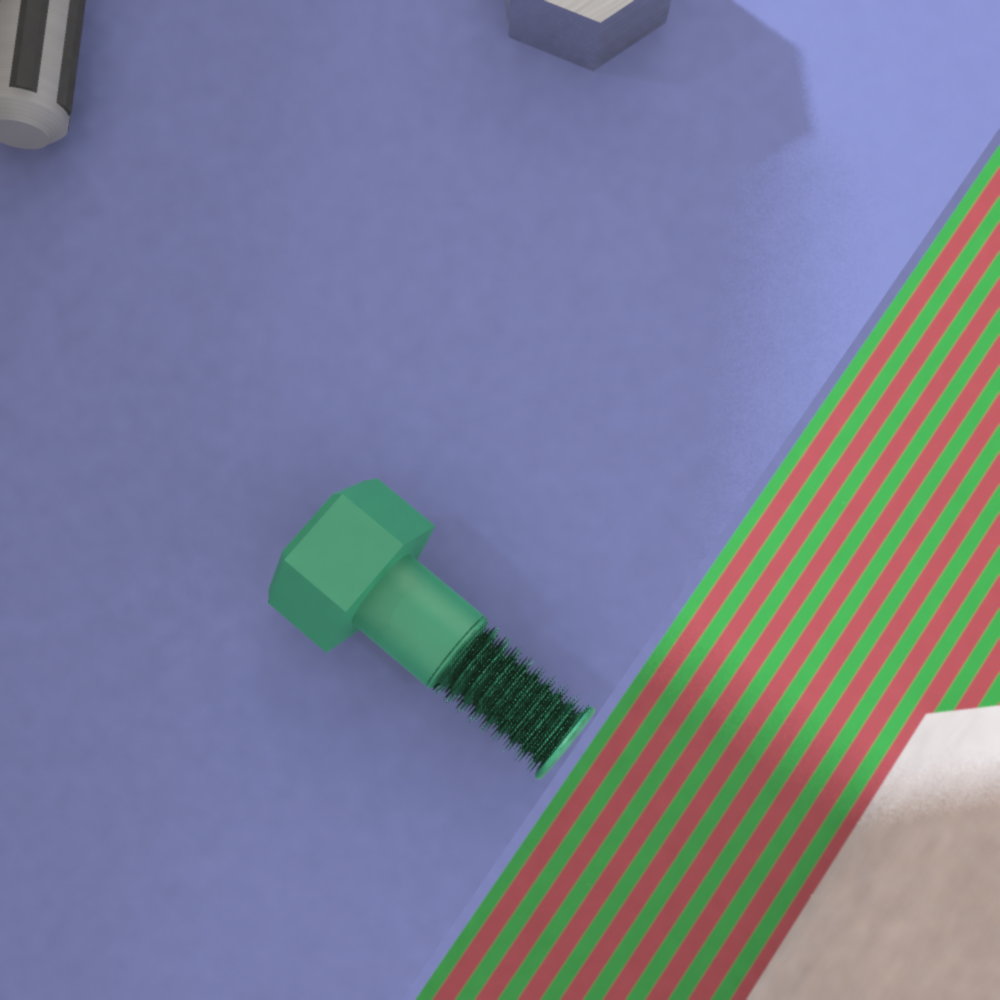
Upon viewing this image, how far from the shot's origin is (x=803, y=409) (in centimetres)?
23.5

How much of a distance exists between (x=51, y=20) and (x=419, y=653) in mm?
139

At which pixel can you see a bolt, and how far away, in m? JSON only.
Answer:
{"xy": [414, 617], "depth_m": 0.206}

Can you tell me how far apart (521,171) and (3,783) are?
0.490ft

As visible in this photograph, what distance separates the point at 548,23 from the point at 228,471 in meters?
0.106

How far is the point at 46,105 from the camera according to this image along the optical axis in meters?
0.231

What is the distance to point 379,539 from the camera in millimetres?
203

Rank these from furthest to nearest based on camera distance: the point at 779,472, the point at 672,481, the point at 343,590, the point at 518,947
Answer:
1. the point at 779,472
2. the point at 518,947
3. the point at 672,481
4. the point at 343,590

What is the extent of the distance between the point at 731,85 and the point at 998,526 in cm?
72.0

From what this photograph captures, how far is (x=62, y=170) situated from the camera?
0.800 ft

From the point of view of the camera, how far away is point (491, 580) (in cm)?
22.7

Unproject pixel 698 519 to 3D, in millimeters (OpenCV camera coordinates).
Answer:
(37, 4, 230)

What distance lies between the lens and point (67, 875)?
0.216m

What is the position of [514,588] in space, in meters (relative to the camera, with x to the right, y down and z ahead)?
(0.003, 0.016, 0.227)

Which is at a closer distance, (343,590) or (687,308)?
(343,590)

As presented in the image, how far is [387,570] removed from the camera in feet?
0.679

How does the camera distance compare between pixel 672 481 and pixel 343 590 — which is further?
pixel 672 481

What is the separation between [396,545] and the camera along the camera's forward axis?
0.203 meters
